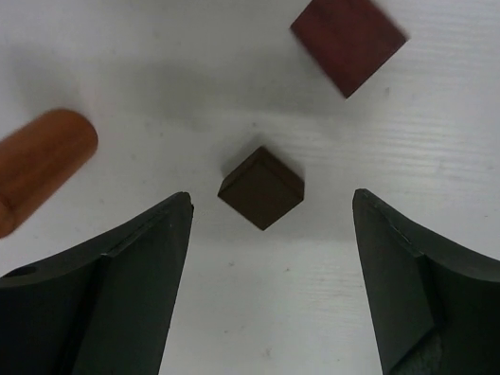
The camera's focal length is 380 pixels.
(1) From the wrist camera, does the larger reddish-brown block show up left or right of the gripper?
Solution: right
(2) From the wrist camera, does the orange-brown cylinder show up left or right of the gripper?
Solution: left
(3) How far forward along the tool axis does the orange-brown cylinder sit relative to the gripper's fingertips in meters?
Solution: 0.005
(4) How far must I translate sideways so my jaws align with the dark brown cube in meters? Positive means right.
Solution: -0.005
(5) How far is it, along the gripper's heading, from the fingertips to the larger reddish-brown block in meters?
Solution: 0.038
